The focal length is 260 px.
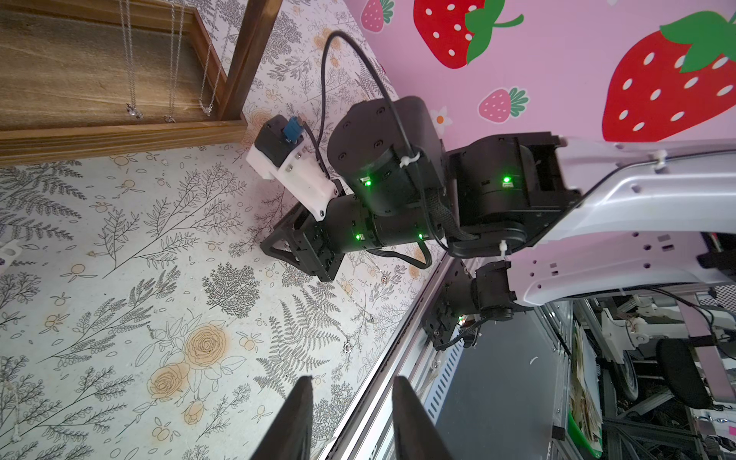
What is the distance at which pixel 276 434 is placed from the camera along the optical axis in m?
0.067

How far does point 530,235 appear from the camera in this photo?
20.2 centimetres

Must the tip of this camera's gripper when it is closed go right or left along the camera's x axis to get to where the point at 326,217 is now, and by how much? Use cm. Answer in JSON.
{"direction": "left", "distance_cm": 3.3}

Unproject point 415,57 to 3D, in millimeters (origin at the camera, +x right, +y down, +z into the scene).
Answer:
(133, -401, 607)

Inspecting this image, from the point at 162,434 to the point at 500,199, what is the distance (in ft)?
1.121

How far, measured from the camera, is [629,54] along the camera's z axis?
1.385ft

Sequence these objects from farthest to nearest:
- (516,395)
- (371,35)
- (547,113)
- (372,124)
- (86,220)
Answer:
1. (371,35)
2. (516,395)
3. (547,113)
4. (86,220)
5. (372,124)

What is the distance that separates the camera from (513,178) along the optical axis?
0.185 meters

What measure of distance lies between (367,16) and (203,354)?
734 millimetres

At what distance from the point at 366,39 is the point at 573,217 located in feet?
2.177

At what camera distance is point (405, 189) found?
0.607 ft

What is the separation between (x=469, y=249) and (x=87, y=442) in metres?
0.346

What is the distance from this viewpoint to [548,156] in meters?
0.195

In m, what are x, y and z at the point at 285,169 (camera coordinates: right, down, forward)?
(-0.067, -0.059, 0.234)

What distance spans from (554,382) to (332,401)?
27.05 inches

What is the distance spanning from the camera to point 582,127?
0.500m

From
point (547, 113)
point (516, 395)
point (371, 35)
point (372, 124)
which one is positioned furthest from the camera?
point (371, 35)

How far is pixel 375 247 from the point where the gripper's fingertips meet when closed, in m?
0.166

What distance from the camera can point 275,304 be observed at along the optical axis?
31.9 cm

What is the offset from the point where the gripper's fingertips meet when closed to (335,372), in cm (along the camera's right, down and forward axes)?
(-3.1, 11.6, 24.8)

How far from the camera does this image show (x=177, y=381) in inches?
9.75

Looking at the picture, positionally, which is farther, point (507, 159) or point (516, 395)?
point (516, 395)

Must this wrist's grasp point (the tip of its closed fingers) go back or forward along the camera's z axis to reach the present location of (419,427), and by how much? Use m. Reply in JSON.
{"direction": "back", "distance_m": 0.027}

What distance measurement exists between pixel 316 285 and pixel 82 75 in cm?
32.5

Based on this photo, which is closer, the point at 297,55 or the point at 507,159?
the point at 507,159

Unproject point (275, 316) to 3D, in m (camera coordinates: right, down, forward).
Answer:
(-0.102, 0.089, 0.314)
